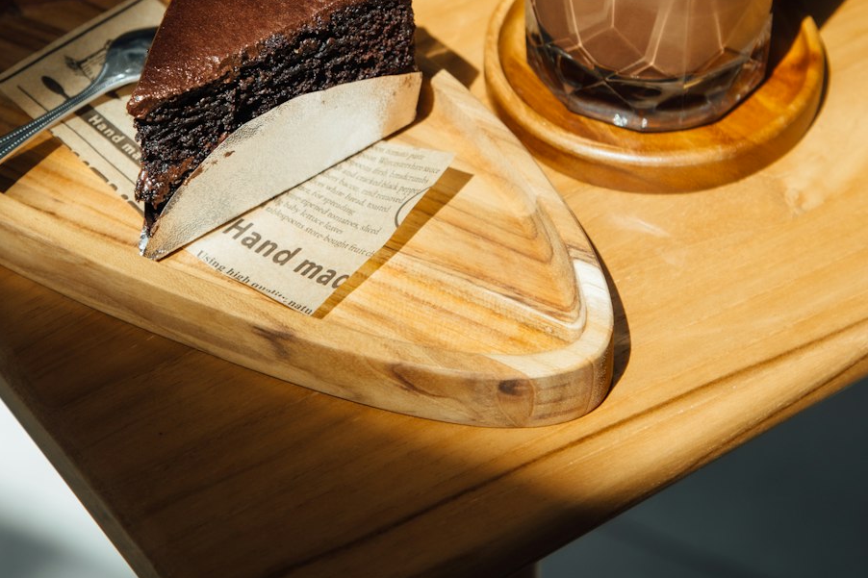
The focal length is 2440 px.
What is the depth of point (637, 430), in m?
0.583
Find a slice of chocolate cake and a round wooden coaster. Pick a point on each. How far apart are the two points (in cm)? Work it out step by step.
Slice of chocolate cake: pixel (264, 30), depth ≈ 62.8 cm
Round wooden coaster: pixel (672, 145), depth ≈ 64.2 cm
Difference across the image ≈ 11.1 cm
Depth difference = 64.2 - 62.8 = 1.4 cm
Total distance = sqrt(difference across the image^2 + depth difference^2) = sqrt(11.1^2 + 1.4^2) = 11.2 cm
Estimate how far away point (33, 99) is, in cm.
65.8
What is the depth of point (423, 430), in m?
0.583
